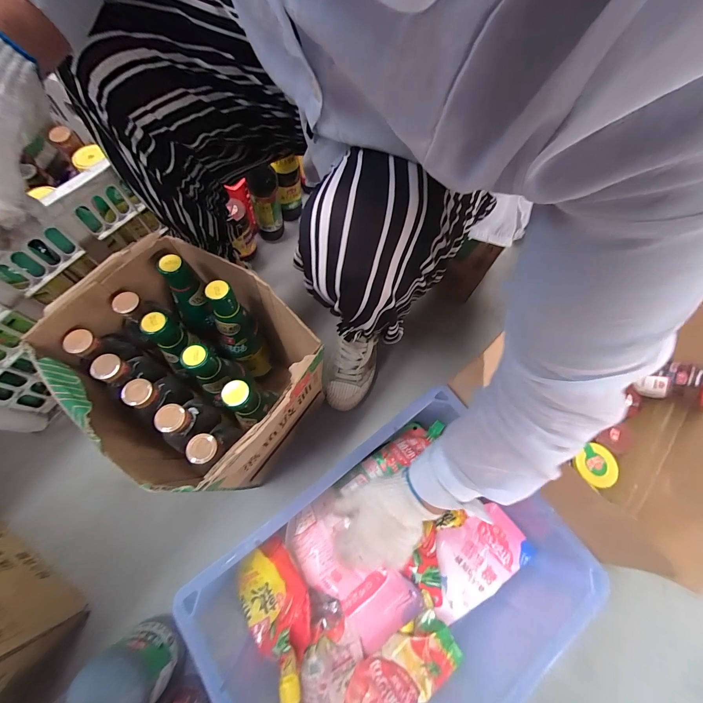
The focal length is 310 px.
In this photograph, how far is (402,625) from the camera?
414 mm

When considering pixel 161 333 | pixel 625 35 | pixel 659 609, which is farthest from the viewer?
pixel 659 609

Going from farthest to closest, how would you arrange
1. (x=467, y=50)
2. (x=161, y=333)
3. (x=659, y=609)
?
1. (x=659, y=609)
2. (x=161, y=333)
3. (x=467, y=50)

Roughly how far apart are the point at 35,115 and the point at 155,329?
208mm

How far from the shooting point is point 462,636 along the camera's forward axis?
44.1 cm

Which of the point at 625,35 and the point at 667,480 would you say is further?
the point at 667,480

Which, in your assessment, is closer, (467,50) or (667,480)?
(467,50)

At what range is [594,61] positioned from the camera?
0.098 meters

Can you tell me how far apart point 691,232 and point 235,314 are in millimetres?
424

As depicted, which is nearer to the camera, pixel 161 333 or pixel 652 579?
pixel 161 333

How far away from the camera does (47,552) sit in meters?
0.480

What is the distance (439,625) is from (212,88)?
2.305 feet

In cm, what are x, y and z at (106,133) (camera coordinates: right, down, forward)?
(-26.6, -23.6, 33.5)

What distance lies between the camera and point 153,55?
0.287 m

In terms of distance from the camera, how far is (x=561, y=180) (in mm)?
132

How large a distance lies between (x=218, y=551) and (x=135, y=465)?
272mm

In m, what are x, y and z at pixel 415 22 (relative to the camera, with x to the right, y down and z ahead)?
(0.023, -0.120, 0.113)

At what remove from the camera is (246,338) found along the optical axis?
0.470m

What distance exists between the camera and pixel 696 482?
417 millimetres

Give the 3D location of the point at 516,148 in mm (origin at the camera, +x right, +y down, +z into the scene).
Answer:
(75, -93, 140)

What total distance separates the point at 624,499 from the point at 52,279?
3.001ft

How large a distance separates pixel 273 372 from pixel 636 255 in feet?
1.794

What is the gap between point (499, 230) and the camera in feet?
1.076
